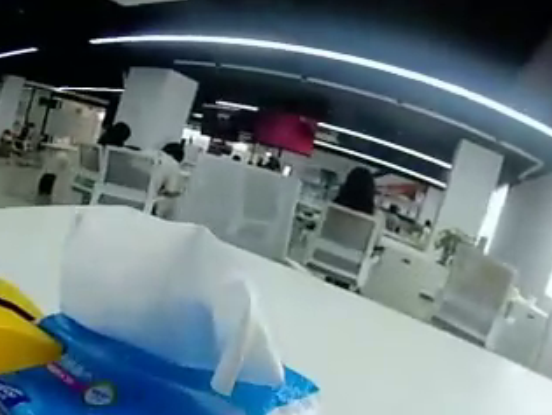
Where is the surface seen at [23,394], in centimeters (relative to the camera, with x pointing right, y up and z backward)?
(-10.2, -6.9, -11.0)

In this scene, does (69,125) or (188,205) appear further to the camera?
(69,125)

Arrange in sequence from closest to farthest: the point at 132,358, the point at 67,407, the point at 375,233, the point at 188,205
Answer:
1. the point at 67,407
2. the point at 132,358
3. the point at 188,205
4. the point at 375,233

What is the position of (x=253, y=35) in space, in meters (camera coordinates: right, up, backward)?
(-0.219, 2.007, -3.992)

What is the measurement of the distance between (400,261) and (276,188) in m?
1.76

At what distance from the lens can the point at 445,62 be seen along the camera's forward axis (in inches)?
133.00

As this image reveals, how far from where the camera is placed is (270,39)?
3964 mm

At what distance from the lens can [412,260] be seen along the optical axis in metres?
2.90

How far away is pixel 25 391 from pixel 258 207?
141.9cm

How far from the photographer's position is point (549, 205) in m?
4.02

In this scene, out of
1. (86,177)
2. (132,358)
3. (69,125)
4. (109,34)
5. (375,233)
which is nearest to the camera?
(132,358)

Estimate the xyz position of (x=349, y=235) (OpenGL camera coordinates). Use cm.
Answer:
(53.5, -19.2, -268.7)

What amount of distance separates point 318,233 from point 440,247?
1.48m

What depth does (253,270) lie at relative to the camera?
0.83 metres

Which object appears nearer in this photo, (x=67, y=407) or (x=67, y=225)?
(x=67, y=407)

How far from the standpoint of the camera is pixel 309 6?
3.26m

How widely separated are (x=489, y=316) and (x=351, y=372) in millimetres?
2079

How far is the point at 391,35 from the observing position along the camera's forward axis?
333.7cm

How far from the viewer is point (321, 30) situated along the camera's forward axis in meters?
3.61

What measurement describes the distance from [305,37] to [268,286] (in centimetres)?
370.2

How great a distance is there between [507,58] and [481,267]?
215.4cm

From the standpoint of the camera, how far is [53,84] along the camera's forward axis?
466.7 cm

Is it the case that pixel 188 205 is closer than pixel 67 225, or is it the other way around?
pixel 67 225
